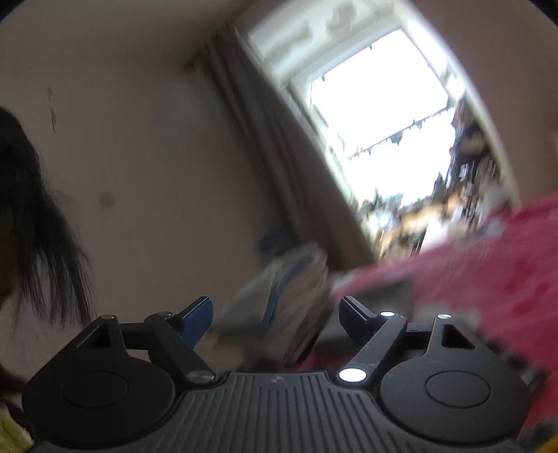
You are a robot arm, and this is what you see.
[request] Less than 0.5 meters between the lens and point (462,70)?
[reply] nope
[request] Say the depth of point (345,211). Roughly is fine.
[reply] approx. 1.8 meters
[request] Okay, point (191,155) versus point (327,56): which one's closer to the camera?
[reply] point (191,155)
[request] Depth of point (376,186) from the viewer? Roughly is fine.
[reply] approx. 2.3 meters
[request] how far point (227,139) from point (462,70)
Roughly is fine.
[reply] approx. 1.9 meters
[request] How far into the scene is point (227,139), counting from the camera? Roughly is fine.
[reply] approx. 2.0 meters
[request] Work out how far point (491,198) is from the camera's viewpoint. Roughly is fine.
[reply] approx. 1.4 meters
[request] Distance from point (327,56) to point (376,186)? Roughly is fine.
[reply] approx. 1.4 meters
